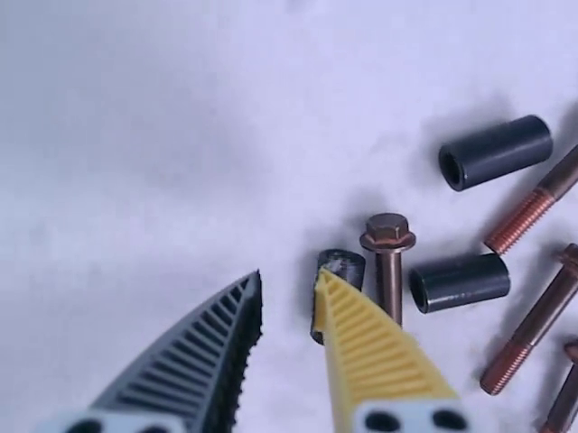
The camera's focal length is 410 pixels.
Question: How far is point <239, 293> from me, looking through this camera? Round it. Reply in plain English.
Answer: By my estimate, point <239, 293> is 12 centimetres from the camera.

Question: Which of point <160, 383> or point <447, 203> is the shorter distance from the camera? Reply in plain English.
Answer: Point <160, 383> and point <447, 203> differ in depth, and the closer of them is point <160, 383>.

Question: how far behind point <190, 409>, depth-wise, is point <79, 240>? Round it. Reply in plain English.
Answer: Depth-wise, point <79, 240> exceeds point <190, 409> by 7 centimetres.

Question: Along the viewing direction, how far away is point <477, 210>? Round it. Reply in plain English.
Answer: Relative to the camera, point <477, 210> sits at a depth of 16 centimetres.

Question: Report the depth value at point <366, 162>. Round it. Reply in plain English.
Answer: The distance from the camera to point <366, 162> is 15 centimetres.

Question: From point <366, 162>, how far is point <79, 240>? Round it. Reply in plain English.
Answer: The distance of point <366, 162> from point <79, 240> is about 11 centimetres.

